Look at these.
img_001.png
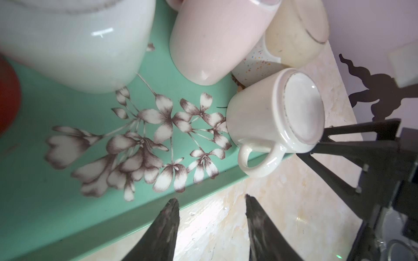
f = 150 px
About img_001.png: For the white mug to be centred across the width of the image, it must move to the left.
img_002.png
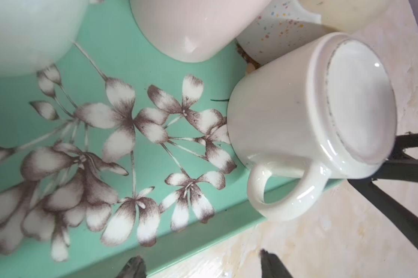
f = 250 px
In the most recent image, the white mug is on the right.
